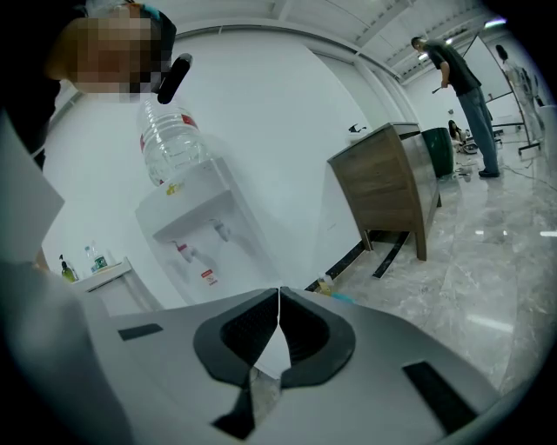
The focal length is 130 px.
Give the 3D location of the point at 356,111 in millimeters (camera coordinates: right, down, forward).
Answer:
(774, -1108, 973)

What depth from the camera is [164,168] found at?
32.3 centimetres

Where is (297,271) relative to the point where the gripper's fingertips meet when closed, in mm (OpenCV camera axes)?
(114, 246, 647)

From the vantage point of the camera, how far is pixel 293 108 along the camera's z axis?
760 mm

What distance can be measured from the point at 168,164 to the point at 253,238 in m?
0.365

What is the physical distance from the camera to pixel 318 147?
81.2cm

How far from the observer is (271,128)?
0.712m

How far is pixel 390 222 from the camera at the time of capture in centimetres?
64.3

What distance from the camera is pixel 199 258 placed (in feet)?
1.077

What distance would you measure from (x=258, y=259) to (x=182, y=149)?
430 mm

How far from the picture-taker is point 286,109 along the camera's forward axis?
745mm

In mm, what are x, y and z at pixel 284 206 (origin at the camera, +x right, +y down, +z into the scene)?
(27, -86, 733)

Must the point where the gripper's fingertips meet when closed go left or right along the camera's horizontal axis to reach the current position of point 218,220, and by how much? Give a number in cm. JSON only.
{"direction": "left", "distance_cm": 15.5}

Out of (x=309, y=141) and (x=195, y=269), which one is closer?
(x=195, y=269)

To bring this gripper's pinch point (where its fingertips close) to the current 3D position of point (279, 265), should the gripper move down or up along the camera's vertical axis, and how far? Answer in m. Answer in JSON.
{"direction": "down", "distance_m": 0.073}

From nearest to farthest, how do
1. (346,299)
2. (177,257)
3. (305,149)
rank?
(177,257) → (346,299) → (305,149)

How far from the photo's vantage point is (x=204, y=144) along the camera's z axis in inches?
15.75

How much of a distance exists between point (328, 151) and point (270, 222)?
657 millimetres

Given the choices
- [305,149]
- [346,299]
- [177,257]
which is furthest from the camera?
[305,149]

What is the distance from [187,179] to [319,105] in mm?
1143

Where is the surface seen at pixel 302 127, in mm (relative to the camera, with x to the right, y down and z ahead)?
(158, -646, 777)

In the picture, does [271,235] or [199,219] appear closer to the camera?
[199,219]

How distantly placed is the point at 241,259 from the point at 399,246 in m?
1.016

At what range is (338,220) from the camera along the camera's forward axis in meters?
0.851

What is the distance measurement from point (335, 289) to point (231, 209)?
79.3cm

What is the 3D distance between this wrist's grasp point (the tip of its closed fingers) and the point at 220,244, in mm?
287

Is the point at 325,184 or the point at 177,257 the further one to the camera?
the point at 325,184
